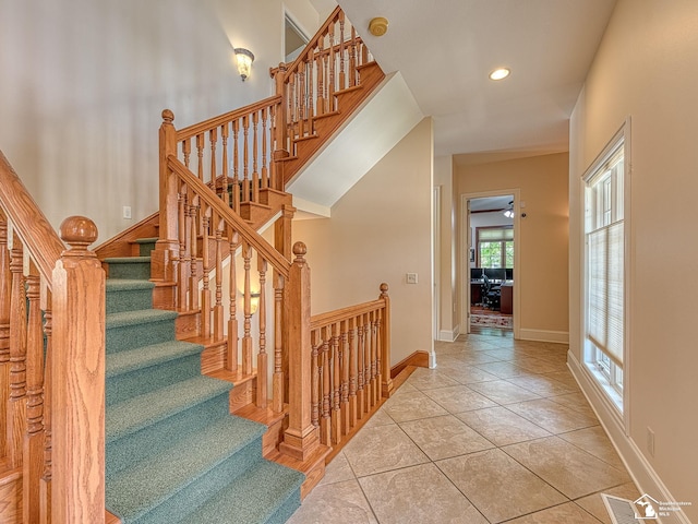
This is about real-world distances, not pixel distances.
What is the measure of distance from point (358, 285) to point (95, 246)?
2661mm

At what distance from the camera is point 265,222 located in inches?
115

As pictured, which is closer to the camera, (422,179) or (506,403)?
(506,403)

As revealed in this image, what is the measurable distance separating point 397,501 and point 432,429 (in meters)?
0.74

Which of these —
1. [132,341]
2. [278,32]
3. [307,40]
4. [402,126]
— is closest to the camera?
[132,341]

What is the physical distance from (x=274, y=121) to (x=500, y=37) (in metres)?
2.10

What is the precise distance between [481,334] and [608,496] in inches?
144

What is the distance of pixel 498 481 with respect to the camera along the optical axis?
1688 mm

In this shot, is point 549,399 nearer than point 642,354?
No

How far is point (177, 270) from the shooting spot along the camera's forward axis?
7.00 ft

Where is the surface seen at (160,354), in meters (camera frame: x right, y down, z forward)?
(-1.01, 0.49, 1.68)

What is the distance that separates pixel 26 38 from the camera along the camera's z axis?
220cm

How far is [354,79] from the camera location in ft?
9.68

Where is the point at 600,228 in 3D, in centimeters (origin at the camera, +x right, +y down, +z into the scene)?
(201, -27, 252)

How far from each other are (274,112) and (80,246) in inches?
108

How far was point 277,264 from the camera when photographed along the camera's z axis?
5.95ft

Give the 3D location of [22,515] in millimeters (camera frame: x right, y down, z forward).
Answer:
(-1079, 837, 1038)

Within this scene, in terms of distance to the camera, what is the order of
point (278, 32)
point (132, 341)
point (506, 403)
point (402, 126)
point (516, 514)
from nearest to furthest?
point (516, 514) < point (132, 341) < point (506, 403) < point (402, 126) < point (278, 32)

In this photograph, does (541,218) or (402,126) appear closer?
(402,126)

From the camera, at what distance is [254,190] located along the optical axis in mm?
2830

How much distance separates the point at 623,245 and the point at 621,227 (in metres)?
0.17

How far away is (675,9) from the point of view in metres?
1.34

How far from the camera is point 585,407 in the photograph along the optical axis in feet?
8.27
